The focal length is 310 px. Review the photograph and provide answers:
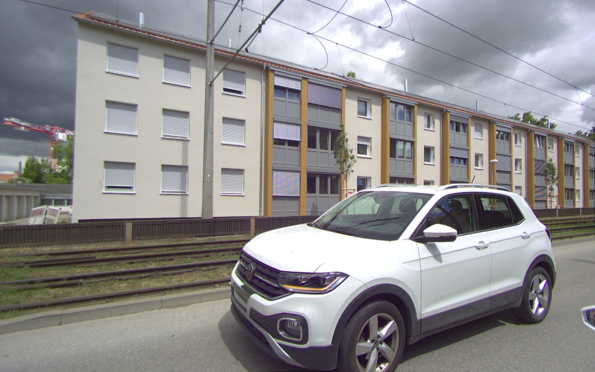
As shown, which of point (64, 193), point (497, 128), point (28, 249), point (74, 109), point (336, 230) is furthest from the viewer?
point (64, 193)

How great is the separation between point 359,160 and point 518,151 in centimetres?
2115

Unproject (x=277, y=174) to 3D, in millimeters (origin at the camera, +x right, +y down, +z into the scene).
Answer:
(-1259, -741, 17338)

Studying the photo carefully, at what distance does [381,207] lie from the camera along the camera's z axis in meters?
4.29

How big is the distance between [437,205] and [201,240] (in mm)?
7758

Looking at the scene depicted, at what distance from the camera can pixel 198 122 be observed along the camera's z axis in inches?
620

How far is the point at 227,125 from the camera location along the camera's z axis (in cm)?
1665

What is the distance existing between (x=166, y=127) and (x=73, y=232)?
770 centimetres

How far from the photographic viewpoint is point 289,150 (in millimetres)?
17864

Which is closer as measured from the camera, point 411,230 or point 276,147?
point 411,230

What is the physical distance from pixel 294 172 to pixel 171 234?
9.21 m

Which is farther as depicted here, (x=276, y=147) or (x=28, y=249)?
(x=276, y=147)

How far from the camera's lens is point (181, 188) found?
1548 cm

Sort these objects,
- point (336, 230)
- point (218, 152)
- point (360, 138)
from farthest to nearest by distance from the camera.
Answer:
point (360, 138) → point (218, 152) → point (336, 230)

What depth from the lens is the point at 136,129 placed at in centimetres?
1437

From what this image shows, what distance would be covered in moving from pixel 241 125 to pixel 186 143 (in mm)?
3174

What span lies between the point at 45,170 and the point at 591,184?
83.3m

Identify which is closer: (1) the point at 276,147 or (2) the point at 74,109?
(2) the point at 74,109

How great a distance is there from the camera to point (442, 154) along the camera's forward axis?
2494cm

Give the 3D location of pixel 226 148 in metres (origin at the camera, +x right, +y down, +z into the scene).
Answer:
(-3.92, -2.08, 16.46)

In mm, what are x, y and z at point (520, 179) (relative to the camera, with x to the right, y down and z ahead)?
(22715, -815, 31393)

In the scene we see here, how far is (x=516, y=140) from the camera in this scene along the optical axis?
31.5 m

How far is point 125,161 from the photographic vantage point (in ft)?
46.9
